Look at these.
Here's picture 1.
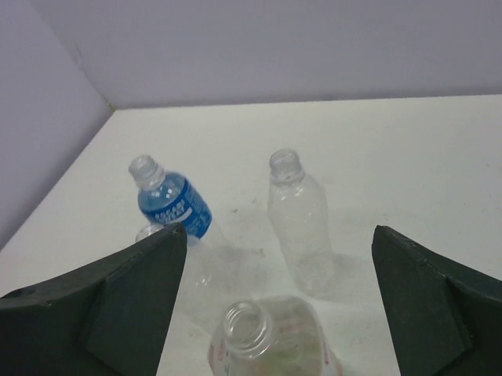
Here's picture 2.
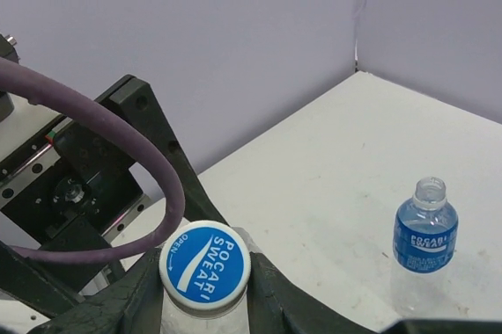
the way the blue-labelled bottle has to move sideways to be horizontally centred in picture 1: right.
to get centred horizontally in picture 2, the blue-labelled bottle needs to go left.
